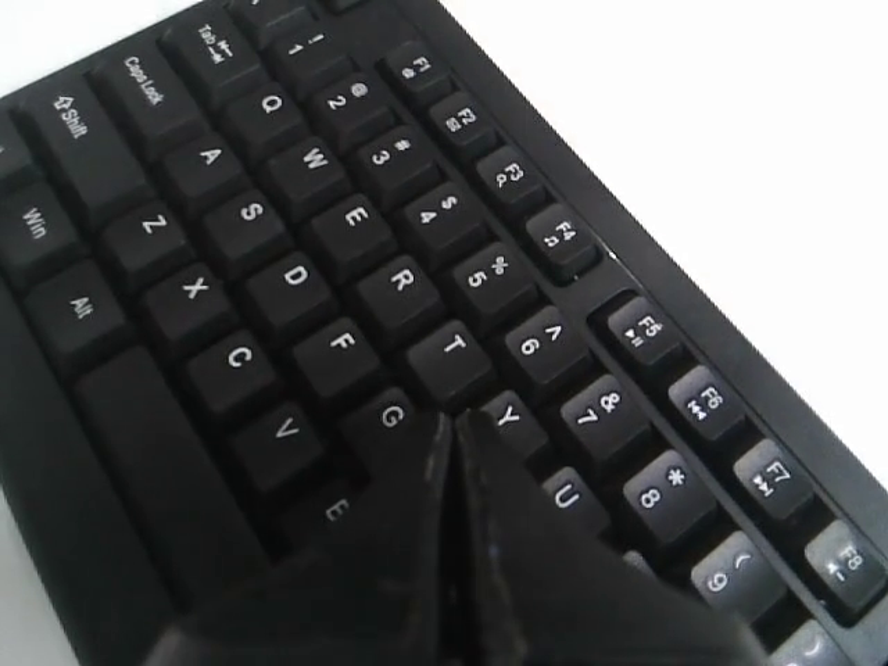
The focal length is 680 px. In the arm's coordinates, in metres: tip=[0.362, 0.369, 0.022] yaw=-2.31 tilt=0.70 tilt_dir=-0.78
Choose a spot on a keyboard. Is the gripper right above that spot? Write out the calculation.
Keyboard: pixel (294, 228)
Where the gripper would land: (446, 503)
Offset right in the image ~ -0.035 m
Offset up in the image ~ 0.060 m
Image right, in the arm's axes = (cos(yaw), sin(yaw)) = (cos(-2.31), sin(-2.31)) = (-0.674, -0.739)
Image up, in the arm's axes = (-sin(yaw), cos(yaw)) = (0.739, -0.674)
Move = offset right * image right + offset up * image up = -0.035 * (-0.674, -0.739) + 0.060 * (0.739, -0.674) = (0.068, -0.015) m
Goal = tip + move = (0.362, 0.369) + (0.068, -0.015) = (0.430, 0.354) m
Length of the move = sqrt(0.068**2 + (-0.015)**2) = 0.070 m
Lined up (within 0.02 m)? 0.070 >= 0.02, so no
